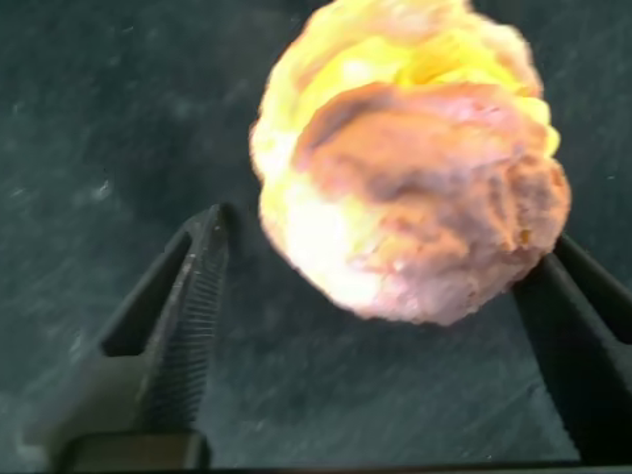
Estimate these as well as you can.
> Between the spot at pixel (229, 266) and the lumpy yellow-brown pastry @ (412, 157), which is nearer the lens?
lumpy yellow-brown pastry @ (412, 157)
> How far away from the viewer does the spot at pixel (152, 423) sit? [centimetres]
6.6
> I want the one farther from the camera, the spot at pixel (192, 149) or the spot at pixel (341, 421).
spot at pixel (341, 421)
